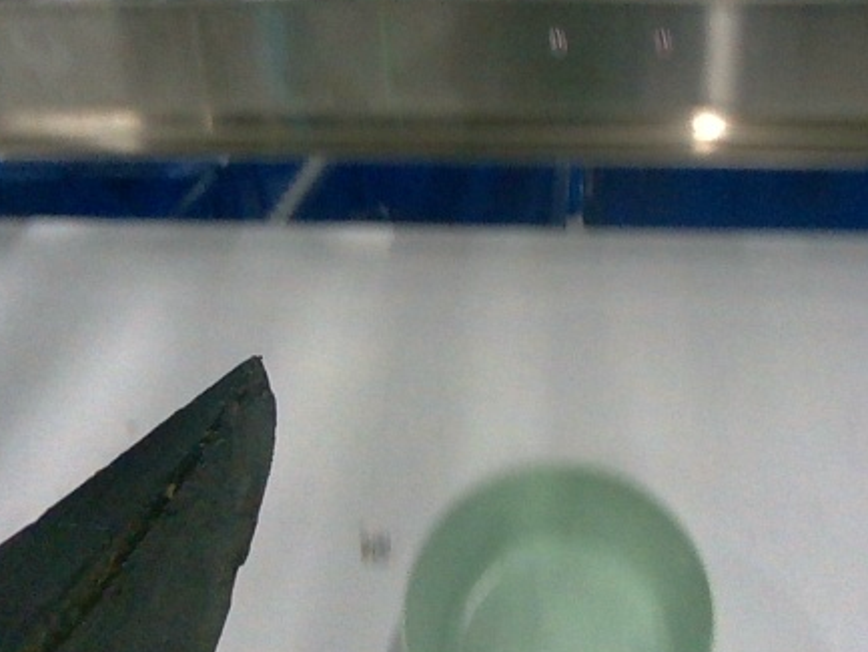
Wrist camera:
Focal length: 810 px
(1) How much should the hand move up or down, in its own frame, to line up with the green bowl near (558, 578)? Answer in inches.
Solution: down: 9.7in
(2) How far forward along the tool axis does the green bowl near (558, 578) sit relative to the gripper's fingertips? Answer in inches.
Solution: ~5.8in
